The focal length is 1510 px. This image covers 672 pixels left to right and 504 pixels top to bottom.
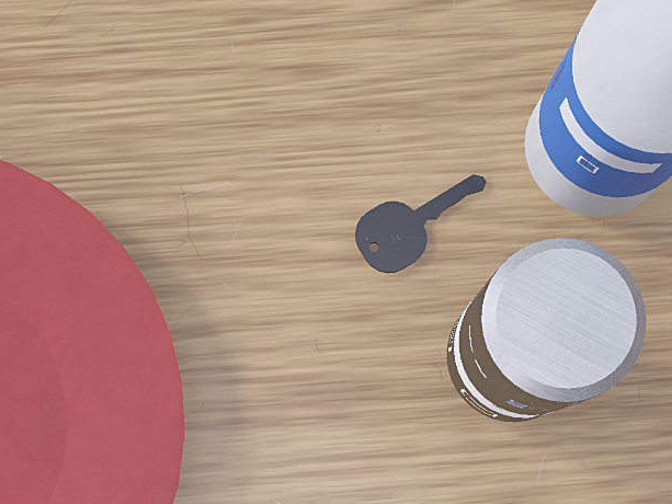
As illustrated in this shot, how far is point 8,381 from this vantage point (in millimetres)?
606

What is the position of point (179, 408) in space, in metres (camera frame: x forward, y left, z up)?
(0.588, 0.061, -0.061)

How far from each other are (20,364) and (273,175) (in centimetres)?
12.8

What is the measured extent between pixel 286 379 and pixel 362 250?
0.200 ft

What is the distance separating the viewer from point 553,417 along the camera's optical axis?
61.1 cm

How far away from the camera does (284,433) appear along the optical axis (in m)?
0.61

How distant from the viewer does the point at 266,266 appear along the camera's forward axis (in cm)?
61.9

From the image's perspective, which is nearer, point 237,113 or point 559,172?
point 559,172

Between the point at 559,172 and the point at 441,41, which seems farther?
the point at 441,41

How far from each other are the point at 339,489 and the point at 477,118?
163mm

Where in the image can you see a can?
(547, 331)

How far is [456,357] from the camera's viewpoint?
22.53 inches

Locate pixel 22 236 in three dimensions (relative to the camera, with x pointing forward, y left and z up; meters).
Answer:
(0.606, 0.126, 0.006)

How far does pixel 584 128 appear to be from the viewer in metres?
0.53

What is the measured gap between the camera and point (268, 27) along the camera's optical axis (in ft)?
2.09

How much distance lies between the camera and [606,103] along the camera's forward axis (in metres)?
0.49

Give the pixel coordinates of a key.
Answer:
(406,227)

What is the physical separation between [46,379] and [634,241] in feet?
0.81
